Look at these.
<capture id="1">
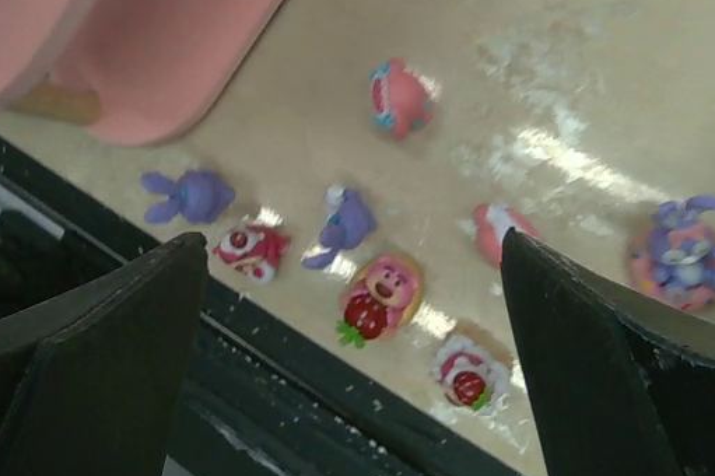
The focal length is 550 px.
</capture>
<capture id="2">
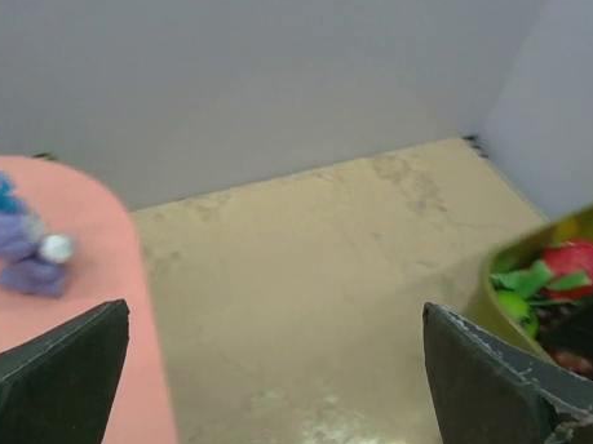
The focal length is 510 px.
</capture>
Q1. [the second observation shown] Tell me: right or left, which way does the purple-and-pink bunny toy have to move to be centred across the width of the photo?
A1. right

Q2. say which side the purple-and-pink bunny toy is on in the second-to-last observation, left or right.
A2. right

